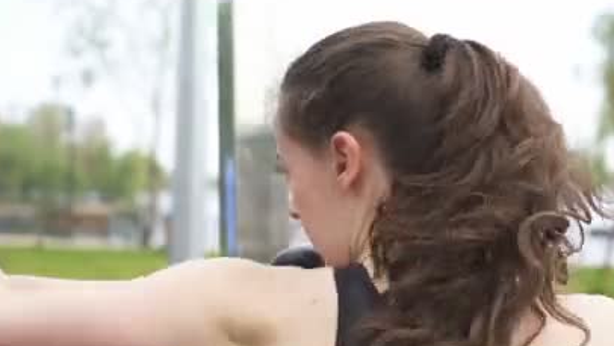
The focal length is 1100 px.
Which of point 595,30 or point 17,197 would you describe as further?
point 595,30

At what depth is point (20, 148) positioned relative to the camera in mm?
5230

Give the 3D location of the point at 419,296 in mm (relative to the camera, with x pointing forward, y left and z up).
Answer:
(938, -97, -106)

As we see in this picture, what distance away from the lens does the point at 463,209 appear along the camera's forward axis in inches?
37.5

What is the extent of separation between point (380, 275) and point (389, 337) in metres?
0.08

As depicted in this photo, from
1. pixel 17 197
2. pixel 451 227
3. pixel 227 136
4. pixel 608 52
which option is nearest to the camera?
pixel 451 227

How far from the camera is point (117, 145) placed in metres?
5.41

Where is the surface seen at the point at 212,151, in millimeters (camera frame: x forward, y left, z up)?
(2083, 178, 40)

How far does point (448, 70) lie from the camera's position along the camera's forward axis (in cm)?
96

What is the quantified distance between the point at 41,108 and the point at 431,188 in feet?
13.4

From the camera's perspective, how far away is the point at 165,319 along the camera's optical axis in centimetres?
91

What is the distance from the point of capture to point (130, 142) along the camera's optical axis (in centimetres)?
535

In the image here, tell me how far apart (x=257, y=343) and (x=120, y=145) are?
456 centimetres

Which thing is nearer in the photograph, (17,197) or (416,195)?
(416,195)

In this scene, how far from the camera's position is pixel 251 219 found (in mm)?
2135

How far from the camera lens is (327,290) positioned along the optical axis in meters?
0.95

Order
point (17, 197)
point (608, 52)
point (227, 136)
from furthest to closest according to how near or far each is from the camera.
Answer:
point (608, 52)
point (17, 197)
point (227, 136)

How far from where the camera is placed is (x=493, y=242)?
38.0 inches

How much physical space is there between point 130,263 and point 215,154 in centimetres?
373

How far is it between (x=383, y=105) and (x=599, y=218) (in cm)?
30

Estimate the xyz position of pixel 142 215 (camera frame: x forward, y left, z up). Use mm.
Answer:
(5985, 888, -230)

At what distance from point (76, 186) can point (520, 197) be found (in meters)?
5.02

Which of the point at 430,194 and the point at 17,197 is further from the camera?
the point at 17,197
